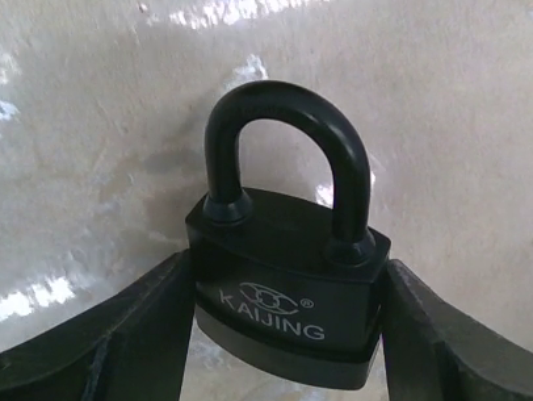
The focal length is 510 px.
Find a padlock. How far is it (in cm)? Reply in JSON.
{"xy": [288, 268], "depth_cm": 12.4}
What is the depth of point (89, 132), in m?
0.152
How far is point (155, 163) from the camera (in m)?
0.160
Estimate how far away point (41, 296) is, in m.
0.158
